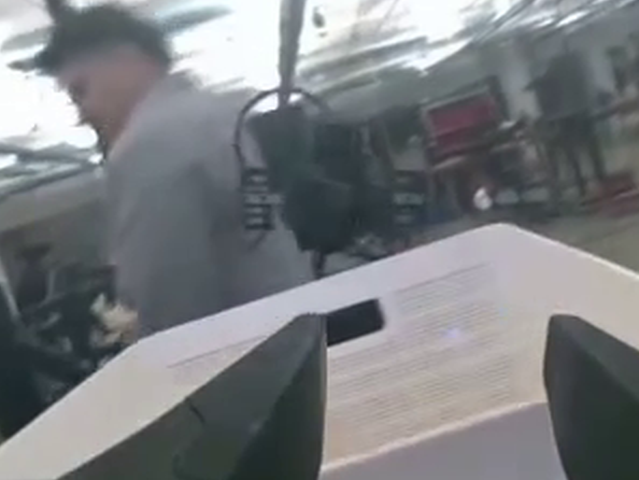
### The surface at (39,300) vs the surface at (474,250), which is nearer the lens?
surface at (474,250)

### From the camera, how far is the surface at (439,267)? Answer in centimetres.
53.9

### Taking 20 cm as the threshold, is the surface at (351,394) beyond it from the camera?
Yes

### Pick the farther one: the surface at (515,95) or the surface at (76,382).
surface at (515,95)

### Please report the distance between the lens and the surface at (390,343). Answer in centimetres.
54.6

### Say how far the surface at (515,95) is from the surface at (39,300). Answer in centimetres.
391.4

